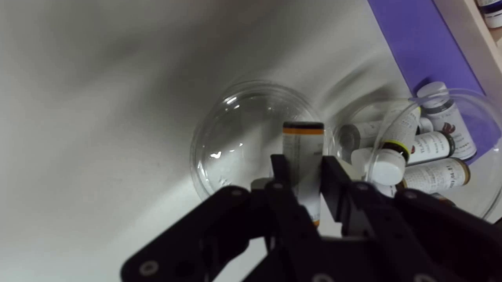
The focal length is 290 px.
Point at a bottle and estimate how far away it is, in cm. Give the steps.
Position in the image: (441, 112)
Edge pixels: (426, 85), (468, 159)
Apparent size = √((468 − 426)² + (159 − 85)²) = 85 px
Real size ≈ 8.0 cm
Depth = focal length × real size ÷ apparent size = 290 × 8.0 ÷ 85 = 27.3 cm
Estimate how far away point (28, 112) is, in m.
0.205
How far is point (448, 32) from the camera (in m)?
0.257
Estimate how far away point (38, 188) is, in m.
0.217
